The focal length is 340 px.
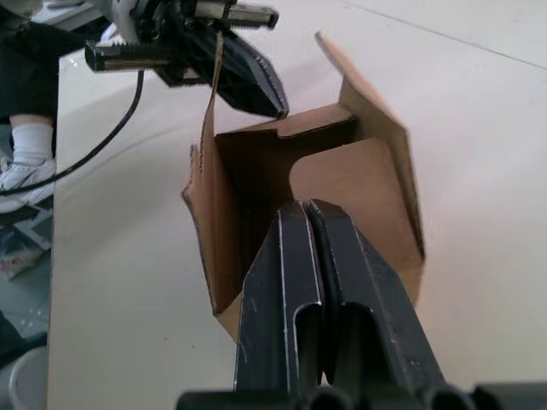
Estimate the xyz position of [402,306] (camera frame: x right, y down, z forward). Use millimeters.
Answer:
(23, 18, 61)

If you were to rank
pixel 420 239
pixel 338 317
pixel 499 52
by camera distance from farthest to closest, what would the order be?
1. pixel 499 52
2. pixel 420 239
3. pixel 338 317

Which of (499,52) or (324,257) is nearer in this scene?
(324,257)

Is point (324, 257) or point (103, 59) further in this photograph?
point (103, 59)

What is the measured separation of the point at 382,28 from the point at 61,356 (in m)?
0.385

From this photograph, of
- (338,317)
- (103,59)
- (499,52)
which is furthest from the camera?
(499,52)

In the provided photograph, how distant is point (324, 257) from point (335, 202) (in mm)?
42

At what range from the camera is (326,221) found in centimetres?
7.4

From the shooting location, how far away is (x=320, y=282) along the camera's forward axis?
0.204 ft

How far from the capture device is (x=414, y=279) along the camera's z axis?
4.00 inches

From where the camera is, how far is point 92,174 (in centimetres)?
30.1

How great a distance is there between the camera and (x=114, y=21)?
21.0 cm

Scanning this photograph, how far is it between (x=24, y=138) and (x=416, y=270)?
41.64 inches

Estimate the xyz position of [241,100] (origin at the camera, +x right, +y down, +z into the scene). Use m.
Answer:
(-0.018, -0.057, 0.184)

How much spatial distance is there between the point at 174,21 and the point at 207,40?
0.91 inches

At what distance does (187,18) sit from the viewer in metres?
0.180

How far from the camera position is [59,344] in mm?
205

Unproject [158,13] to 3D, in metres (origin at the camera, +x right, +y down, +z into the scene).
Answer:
(-0.065, -0.108, 0.188)

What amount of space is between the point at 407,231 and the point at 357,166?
0.026 metres

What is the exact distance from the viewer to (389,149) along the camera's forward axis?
0.376 ft

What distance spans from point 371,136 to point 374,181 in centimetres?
2.6

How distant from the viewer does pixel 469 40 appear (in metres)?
0.288

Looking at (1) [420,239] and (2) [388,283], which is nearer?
(2) [388,283]
